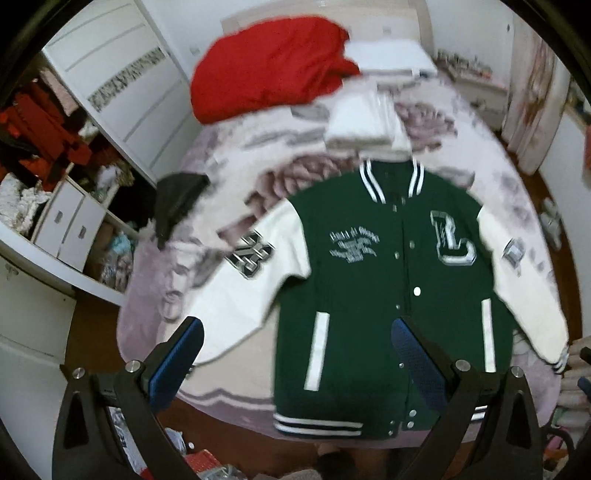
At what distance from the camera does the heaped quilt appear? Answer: 0.791 m
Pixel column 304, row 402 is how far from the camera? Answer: 0.369 m
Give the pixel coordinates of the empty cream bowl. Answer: can't see any empty cream bowl
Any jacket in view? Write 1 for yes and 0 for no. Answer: 1
